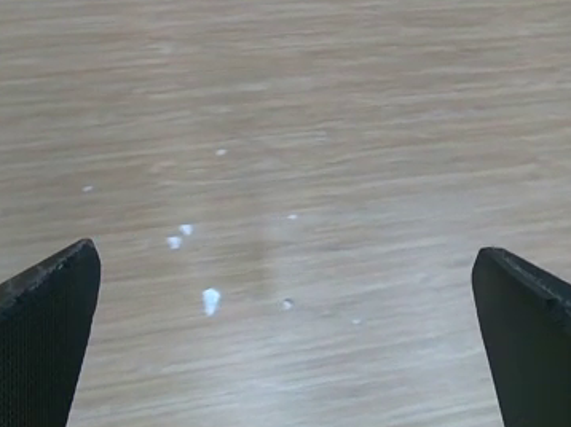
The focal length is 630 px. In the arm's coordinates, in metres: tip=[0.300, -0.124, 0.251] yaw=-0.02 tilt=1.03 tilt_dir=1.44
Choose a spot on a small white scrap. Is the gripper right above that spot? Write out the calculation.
Small white scrap: pixel (211, 298)
Where the gripper would land: (224, 270)
Gap right in the picture ~ -0.008 m
Gap up in the picture ~ -0.016 m
Picture right, in the arm's axes = (cos(yaw), sin(yaw)) = (cos(-0.02), sin(-0.02)) = (1.000, -0.020)
Picture up, in the arm's axes = (-sin(yaw), cos(yaw)) = (0.020, 1.000)
Move = gap right * picture right + gap up * picture up = -0.008 * (1.000, -0.020) + (-0.016) * (0.020, 1.000) = (-0.008, -0.016) m
Target = tip + move = (0.300, -0.124) + (-0.008, -0.016) = (0.292, -0.140) m
Distance to move = sqrt((-0.008)**2 + (-0.016)**2) = 0.018 m
Lined up (within 0.02 m)? 0.018 < 0.02, so yes
